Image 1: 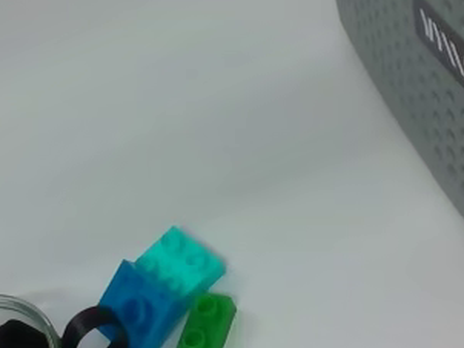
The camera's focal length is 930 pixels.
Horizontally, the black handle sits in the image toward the left.
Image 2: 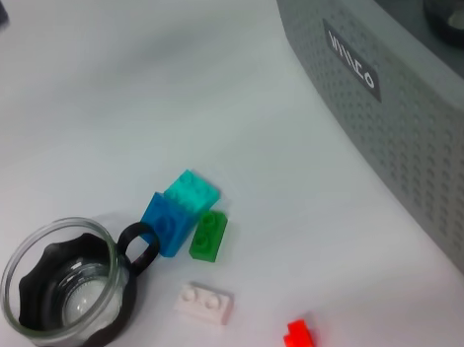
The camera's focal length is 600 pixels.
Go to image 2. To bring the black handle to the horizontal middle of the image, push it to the right.
